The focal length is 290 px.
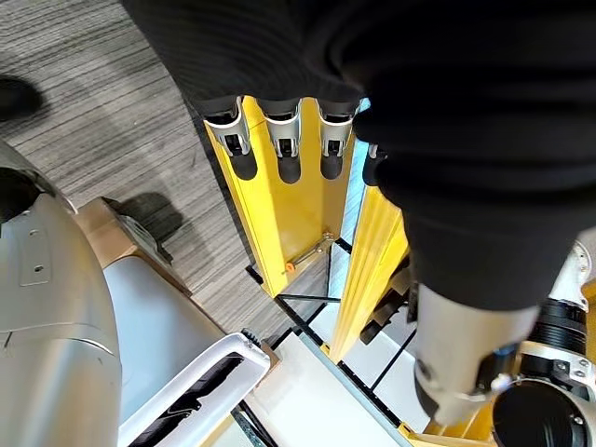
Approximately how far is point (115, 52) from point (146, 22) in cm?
65.9

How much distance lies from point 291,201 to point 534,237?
845mm

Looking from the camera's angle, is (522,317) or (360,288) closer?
(522,317)

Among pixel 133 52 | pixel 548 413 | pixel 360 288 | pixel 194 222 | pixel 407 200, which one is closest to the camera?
pixel 407 200

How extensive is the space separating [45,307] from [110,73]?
55.2 cm

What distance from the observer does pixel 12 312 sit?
0.650 ft

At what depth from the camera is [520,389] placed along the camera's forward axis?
9.09 inches

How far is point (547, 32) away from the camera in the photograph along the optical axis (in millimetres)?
39

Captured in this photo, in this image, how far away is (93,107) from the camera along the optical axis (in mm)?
577

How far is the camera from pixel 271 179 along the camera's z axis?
0.749m

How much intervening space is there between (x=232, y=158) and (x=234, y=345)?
36.7 cm

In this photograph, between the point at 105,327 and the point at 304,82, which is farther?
the point at 105,327

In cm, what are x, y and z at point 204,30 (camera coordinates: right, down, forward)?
(-2.2, -4.7, 6.5)

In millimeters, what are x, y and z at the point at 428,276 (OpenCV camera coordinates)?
(30, 9, 71)

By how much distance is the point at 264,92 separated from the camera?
0.083 meters

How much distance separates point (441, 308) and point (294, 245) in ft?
3.365

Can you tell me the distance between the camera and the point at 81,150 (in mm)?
604

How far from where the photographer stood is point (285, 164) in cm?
18.4

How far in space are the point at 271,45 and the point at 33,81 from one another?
669 mm

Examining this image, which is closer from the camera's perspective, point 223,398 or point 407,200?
point 407,200

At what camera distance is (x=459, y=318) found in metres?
0.071

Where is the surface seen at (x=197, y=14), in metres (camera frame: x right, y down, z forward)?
(-0.022, -0.047, 0.060)

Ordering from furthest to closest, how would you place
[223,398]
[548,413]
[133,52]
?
1. [223,398]
2. [133,52]
3. [548,413]
